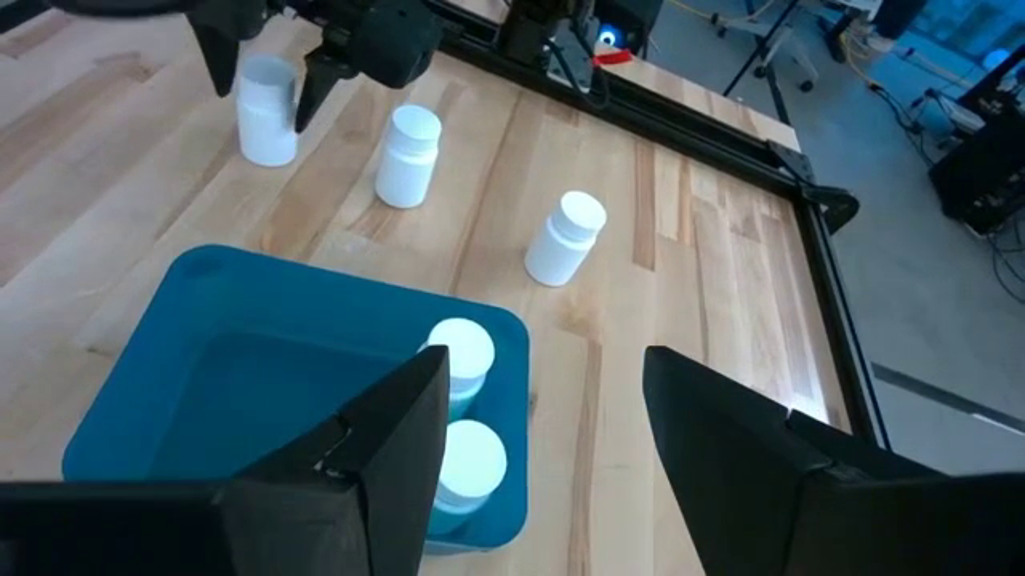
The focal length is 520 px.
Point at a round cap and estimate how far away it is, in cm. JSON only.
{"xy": [474, 463], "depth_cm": 23.7}
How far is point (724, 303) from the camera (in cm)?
47.3
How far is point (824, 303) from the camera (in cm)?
51.5
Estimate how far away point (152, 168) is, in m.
0.359
